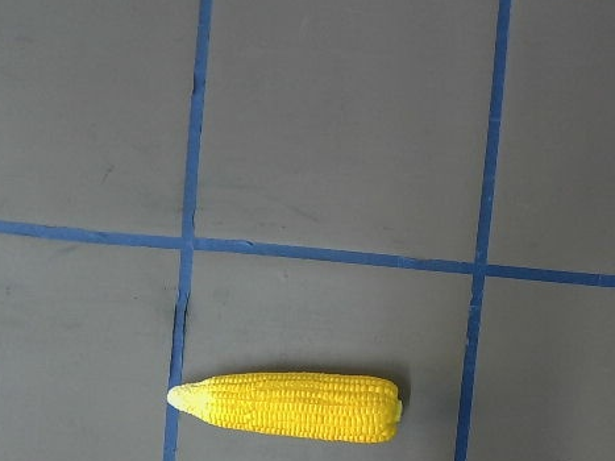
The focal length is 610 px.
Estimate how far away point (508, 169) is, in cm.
49.4
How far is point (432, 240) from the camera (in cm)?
49.7
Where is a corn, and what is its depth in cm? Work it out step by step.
Pixel: (332, 407)
Endpoints: (167, 398), (400, 411)
Size in pixels = sqrt((400 - 167)**2 + (411 - 398)**2) = 233 px
Real size ~ 18.5 cm
Depth = focal length * real size / size in pixels = 610 * 18.5 / 233 = 48.4 cm
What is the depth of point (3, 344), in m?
0.506
